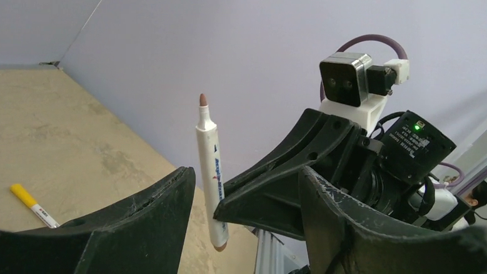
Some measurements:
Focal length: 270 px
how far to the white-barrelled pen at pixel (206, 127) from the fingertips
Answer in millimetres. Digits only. 34
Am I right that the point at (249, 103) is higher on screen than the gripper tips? yes
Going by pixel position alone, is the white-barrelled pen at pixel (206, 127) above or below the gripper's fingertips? above
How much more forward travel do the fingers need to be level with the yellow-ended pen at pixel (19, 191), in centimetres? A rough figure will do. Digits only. 11
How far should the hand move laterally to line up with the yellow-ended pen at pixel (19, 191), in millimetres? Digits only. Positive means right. -339
